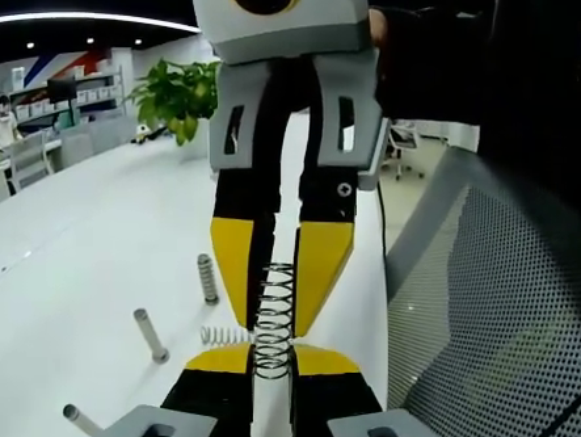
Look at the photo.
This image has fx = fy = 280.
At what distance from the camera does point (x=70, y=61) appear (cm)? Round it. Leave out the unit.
365

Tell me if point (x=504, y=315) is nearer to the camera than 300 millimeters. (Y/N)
Y

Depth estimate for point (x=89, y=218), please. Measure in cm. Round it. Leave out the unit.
46

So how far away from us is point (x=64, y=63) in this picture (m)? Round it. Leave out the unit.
3.55

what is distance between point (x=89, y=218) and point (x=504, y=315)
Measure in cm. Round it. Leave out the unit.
64

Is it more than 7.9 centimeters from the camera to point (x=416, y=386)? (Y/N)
Y

